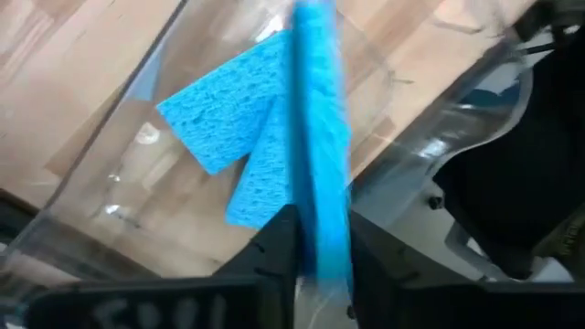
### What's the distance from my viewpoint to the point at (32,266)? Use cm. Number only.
24.1

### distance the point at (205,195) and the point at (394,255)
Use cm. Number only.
23.3

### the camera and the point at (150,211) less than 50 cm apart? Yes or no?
Yes

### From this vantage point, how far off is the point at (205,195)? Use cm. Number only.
27.6

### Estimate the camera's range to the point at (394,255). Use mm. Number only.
69

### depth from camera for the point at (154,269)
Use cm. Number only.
27.7

